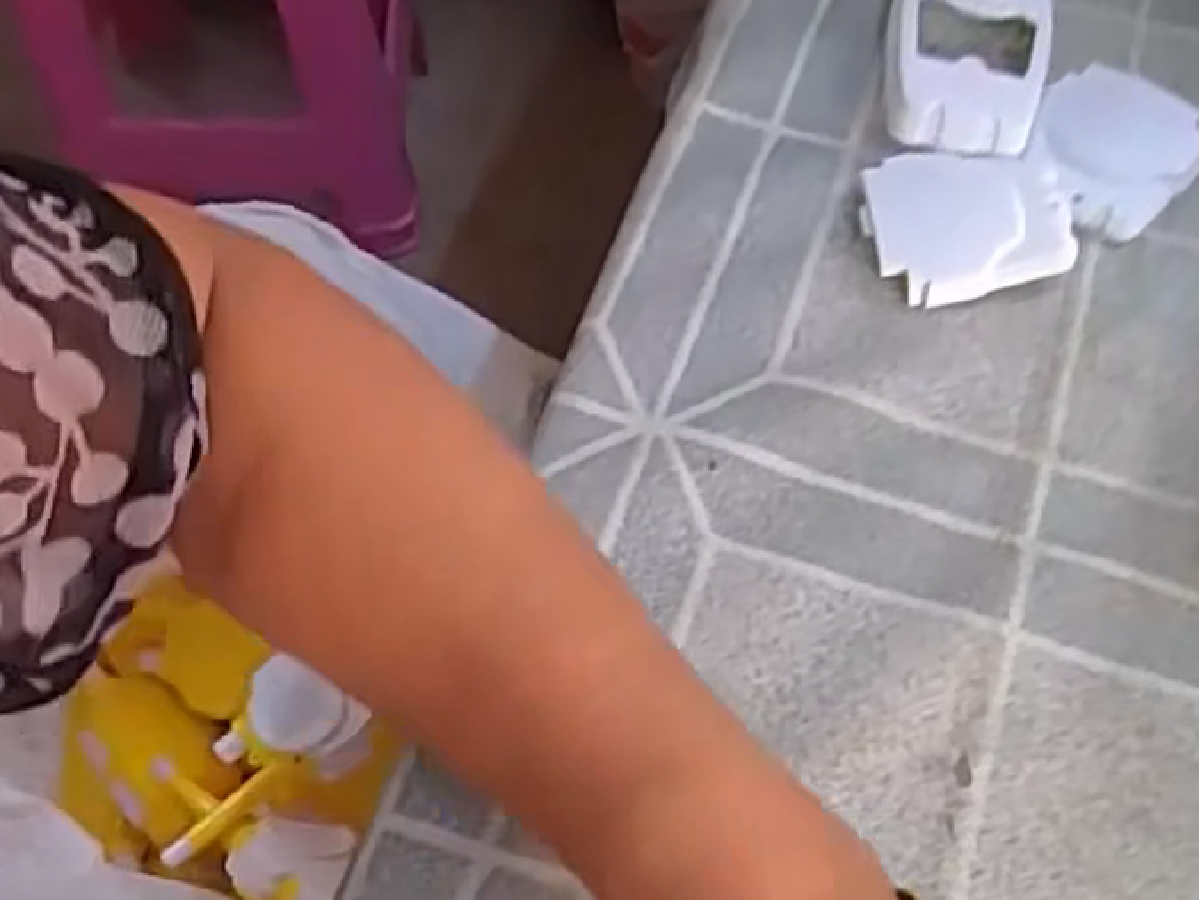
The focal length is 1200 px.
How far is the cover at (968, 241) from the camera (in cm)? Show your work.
Opposite edges: (863, 231), (1074, 231)
True size ≈ 6.8 cm
Size in the image = 1074 - 863 = 211 px
Distance = focal length × true size / size in the image = 1200 × 6.8 / 211 = 38.7 cm
